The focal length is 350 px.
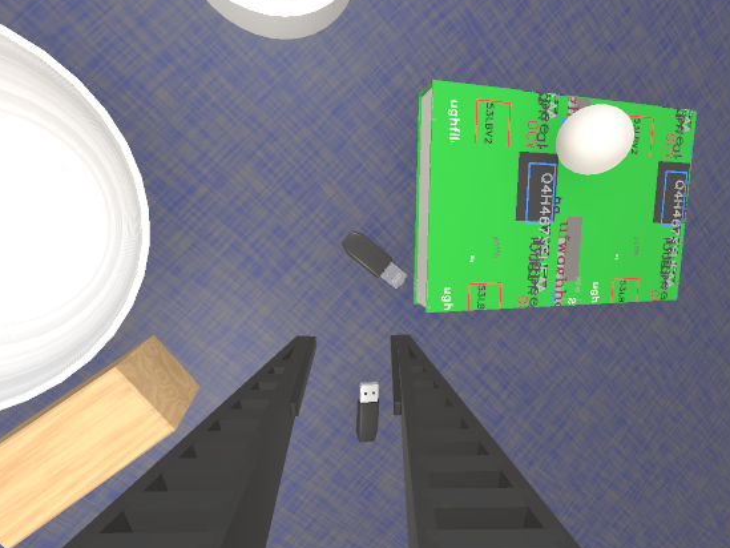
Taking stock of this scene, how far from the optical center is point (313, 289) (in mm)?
226

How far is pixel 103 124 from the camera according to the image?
157 mm

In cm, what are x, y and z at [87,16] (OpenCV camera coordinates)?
(-14.4, -13.4, 18.1)

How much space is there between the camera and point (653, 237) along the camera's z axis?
243mm

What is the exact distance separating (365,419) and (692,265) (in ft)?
0.988

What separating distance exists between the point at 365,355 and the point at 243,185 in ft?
0.438

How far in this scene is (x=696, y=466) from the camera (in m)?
0.321

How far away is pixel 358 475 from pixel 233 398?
19.5 cm

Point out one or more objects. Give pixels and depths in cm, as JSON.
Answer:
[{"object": "block", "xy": [75, 443], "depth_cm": 16.8}, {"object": "bowl", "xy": [35, 220], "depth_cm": 18.8}, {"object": "book", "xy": [540, 210], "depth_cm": 22.2}, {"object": "ball", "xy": [595, 138], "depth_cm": 18.3}, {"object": "plug", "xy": [372, 258], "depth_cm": 21.8}]

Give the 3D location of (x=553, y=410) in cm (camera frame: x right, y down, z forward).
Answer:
(15.1, 10.8, 27.8)

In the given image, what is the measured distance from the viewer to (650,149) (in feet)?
0.759

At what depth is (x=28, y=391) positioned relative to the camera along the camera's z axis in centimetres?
16.3

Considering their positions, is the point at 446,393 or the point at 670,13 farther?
the point at 670,13

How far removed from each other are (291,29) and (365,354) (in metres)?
0.201

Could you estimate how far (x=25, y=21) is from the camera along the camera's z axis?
177 mm

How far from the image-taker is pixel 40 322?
0.189 m
